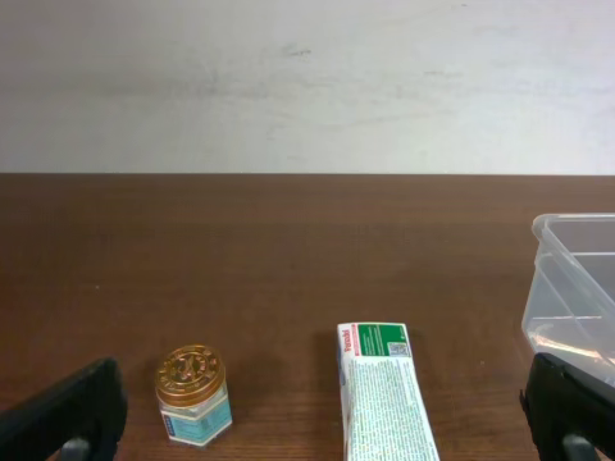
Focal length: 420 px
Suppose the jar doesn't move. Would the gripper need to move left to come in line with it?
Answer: yes
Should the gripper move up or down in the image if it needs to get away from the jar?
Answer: up
